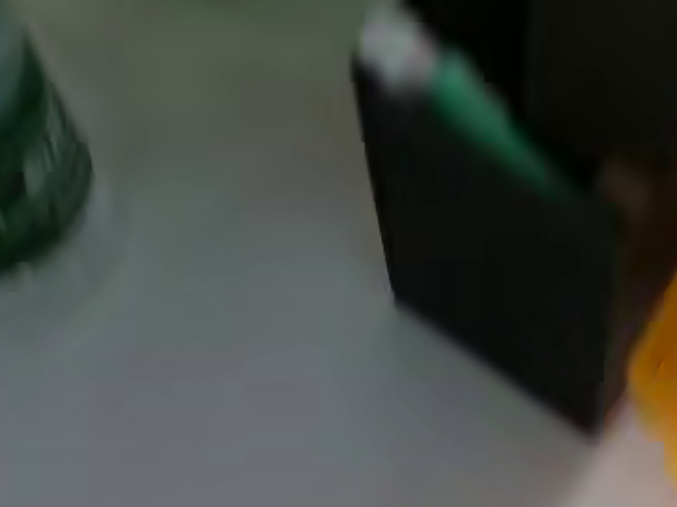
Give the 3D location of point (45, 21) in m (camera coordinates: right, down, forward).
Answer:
(-0.094, -0.075, 0.368)

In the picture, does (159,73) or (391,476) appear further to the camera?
(159,73)

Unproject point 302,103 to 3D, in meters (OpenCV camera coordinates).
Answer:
(-0.011, -0.046, 0.346)

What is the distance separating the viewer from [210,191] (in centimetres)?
33.8

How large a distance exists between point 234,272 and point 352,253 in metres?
0.034

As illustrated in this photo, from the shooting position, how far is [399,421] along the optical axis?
0.999 feet

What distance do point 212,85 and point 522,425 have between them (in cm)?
14.2

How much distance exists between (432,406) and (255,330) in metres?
0.055

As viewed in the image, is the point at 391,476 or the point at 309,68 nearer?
the point at 391,476

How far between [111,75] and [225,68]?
0.036 m

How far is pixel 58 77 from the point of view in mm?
360

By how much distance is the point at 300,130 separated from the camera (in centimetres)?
34.2

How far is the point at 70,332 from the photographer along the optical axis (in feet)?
1.071

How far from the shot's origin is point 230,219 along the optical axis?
334 mm

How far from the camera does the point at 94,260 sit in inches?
13.15

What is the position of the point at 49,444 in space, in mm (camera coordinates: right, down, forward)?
(-79, 52, 314)

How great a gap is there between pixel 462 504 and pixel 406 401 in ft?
0.102

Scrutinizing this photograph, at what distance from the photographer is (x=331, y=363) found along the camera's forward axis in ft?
1.027

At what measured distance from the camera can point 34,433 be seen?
0.316 metres

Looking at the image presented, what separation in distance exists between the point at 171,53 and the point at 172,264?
7.2 centimetres
